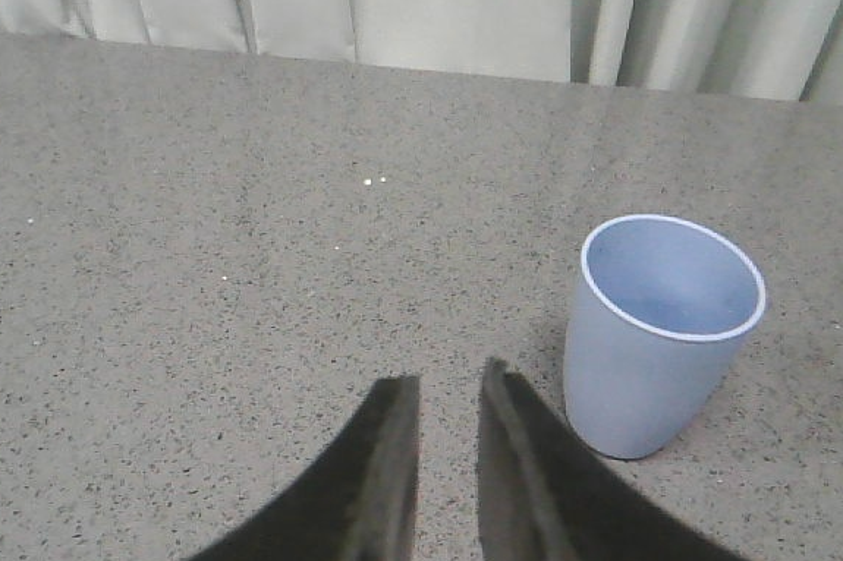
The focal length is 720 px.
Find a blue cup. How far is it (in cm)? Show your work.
Pixel: (670, 298)
Endpoints: (641, 456), (683, 219)
Size in pixels = √((683 − 641)² + (456 − 219)²) = 241 px
Real size ≈ 11.7 cm
Distance from the camera = focal length × real size ÷ size in pixels = 720 × 11.7 ÷ 241 = 35.0 cm
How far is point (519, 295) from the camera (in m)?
0.444
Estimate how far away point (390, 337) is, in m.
0.408
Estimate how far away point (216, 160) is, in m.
0.523
